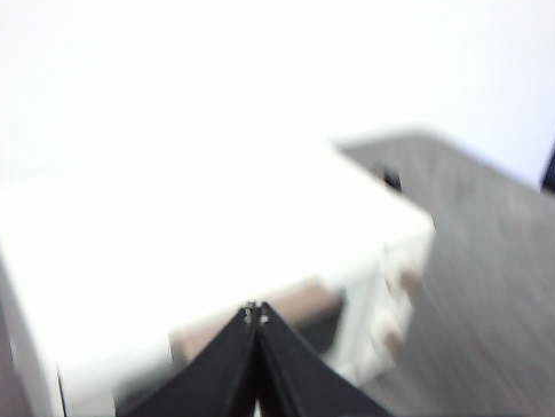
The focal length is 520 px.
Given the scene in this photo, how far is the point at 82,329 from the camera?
335 millimetres

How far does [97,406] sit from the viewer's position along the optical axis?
0.360 meters

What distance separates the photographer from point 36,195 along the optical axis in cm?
45.4

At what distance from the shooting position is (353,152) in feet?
3.562

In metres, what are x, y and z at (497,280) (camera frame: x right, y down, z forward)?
(0.323, 0.106, 0.783)

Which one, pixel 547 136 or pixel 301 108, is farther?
pixel 547 136

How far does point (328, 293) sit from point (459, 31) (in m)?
0.917

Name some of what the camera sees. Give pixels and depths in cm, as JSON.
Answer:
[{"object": "oven", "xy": [190, 248], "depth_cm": 41.7}]

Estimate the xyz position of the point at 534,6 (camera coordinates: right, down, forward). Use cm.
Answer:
(59.1, -46.5, 123.4)

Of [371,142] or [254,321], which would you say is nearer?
[254,321]

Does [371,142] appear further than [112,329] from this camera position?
Yes

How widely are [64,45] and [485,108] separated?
3.380 feet

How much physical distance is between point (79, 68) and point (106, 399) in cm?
51.9

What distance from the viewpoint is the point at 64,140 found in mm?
768

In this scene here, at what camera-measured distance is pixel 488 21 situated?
1.168m

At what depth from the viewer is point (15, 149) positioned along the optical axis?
0.737m

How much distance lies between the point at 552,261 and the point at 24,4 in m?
0.845

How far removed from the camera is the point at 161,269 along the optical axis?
1.281ft
